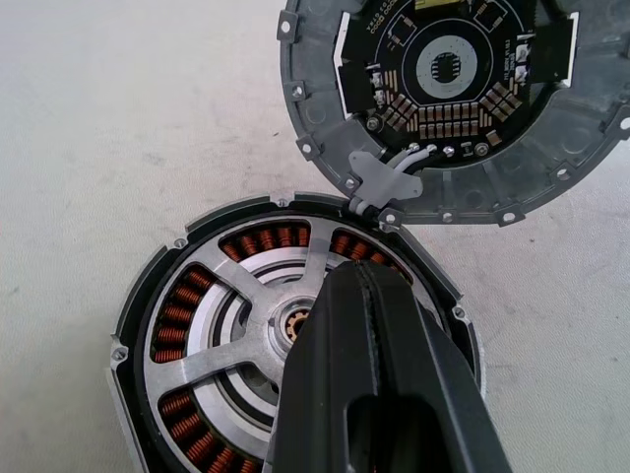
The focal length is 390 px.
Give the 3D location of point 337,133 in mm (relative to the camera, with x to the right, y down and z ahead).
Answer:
(6, -29, 108)

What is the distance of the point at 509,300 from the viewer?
129 millimetres

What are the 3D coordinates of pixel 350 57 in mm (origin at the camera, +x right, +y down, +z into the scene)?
(9, -47, 100)

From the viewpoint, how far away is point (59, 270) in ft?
0.462

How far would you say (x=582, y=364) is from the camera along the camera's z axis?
0.120 meters

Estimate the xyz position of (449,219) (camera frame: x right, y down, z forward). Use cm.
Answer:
(3.7, -0.5, 10.6)

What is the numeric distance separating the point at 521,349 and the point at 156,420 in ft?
0.353

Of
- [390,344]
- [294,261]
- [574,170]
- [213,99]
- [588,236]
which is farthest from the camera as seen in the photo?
[213,99]

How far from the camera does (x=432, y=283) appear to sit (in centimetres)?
10.9

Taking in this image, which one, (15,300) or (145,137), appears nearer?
(15,300)

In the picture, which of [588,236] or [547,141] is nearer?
[547,141]

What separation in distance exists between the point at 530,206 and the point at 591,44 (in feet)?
0.123

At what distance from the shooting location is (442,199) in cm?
10.5

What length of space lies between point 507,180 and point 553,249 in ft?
0.210

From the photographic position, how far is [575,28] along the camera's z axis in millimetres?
85

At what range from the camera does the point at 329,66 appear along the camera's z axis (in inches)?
4.01

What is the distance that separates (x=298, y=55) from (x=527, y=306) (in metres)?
0.107

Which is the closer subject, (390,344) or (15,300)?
(390,344)

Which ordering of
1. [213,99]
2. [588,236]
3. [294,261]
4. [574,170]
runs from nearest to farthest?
1. [574,170]
2. [294,261]
3. [588,236]
4. [213,99]

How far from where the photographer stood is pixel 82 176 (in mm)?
165

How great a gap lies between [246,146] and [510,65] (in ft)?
0.388

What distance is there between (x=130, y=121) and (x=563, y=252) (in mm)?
196

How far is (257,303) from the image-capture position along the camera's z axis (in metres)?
0.108
